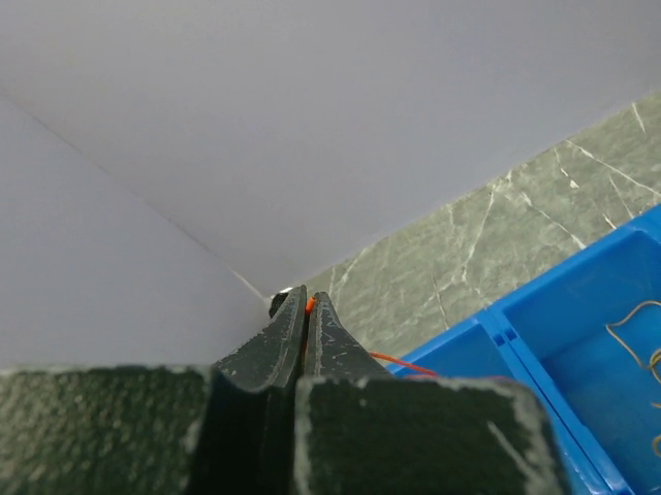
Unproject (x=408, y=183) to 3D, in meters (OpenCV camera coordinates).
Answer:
(0.126, -0.106, 0.641)

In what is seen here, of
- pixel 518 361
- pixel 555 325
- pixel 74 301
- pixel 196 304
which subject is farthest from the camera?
pixel 196 304

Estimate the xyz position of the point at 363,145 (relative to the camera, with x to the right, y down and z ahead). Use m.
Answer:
(0.050, -0.154, 0.597)

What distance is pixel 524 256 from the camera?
1.696ft

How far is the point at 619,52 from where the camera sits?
20.33 inches

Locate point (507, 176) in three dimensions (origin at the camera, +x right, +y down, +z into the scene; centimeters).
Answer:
(27.3, -11.2, 61.6)

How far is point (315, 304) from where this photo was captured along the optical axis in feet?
0.410

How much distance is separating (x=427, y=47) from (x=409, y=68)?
32 millimetres

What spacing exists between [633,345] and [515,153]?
32.9cm

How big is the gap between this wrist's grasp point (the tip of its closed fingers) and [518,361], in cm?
25.5

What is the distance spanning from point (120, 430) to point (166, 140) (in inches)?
24.41

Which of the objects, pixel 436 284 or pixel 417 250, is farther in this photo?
pixel 417 250

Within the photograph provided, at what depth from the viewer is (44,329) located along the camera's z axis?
1.387ft

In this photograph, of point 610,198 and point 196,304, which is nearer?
point 610,198

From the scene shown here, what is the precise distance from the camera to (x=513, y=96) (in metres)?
0.552

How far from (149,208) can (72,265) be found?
185mm

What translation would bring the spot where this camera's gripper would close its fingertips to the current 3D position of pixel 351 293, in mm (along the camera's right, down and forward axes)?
(43, 54, 518)

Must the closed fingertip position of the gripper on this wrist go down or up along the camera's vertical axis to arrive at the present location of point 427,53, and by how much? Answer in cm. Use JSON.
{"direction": "up", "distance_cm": 27.0}

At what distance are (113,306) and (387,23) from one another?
489mm

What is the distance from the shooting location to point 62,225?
50.1 centimetres

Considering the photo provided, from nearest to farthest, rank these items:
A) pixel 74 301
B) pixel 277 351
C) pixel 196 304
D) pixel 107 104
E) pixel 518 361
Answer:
pixel 277 351
pixel 518 361
pixel 74 301
pixel 107 104
pixel 196 304

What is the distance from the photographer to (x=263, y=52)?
50.8cm

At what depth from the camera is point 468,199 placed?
0.637 meters

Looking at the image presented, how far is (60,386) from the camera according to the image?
0.110ft

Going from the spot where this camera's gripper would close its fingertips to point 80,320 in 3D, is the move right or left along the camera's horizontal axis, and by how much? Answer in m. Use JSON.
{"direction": "left", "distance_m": 0.280}

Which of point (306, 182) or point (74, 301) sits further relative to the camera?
point (306, 182)

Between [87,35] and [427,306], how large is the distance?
0.557 m
